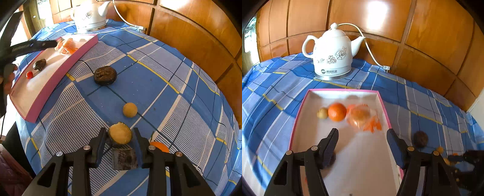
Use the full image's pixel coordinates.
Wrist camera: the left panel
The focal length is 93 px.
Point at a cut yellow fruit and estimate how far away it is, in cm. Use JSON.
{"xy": [120, 133], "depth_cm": 11.6}
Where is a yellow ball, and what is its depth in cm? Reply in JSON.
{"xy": [130, 109], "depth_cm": 14.4}
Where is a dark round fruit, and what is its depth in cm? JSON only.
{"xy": [105, 75], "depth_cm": 16.5}
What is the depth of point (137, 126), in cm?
15.0
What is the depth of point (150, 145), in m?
0.080
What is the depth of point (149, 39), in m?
0.288
